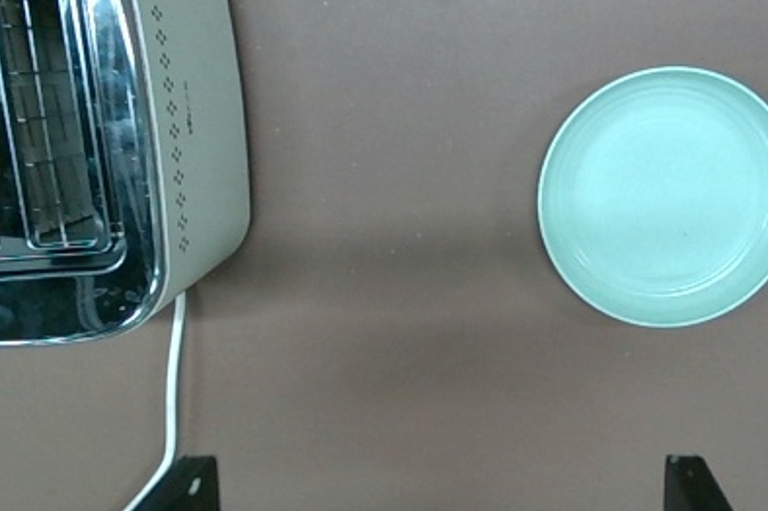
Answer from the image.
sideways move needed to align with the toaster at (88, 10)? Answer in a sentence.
Taken left-right from the claw, the toaster at (88, 10) is located 19.6cm left.
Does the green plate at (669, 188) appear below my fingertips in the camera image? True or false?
False.
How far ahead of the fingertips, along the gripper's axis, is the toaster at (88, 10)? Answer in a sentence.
Ignoring sideways offset, the toaster at (88, 10) is ahead of the fingertips along the approach axis by 23.1cm.
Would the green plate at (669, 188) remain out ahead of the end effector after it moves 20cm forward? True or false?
true
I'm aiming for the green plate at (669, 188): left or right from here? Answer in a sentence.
In this image, the green plate at (669, 188) sits on the gripper's right.
